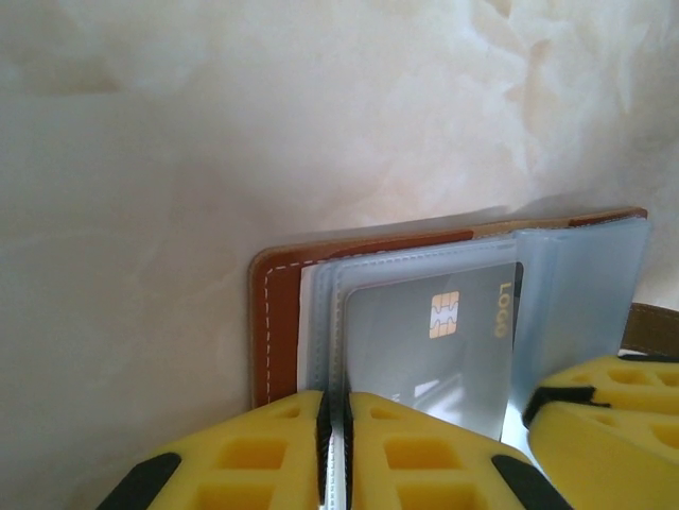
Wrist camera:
distance from camera to the card holder seen at (278,319)? No need to be exact. It may not be in the frame, in which case answer 'NOT_FOUND'.
Answer: 0.08m.
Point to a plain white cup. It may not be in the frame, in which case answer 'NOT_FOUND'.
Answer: NOT_FOUND
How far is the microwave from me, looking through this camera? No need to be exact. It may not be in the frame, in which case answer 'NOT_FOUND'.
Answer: NOT_FOUND
If I drew a straight line from the surface at (144,432) to the surface at (110,147), how long would it be? No need to be exact.
Answer: 0.05m.
